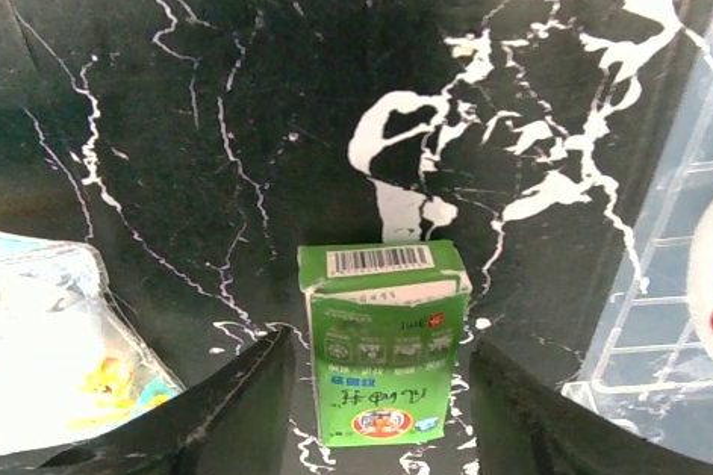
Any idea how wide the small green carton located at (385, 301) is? Something like 3.2 cm.
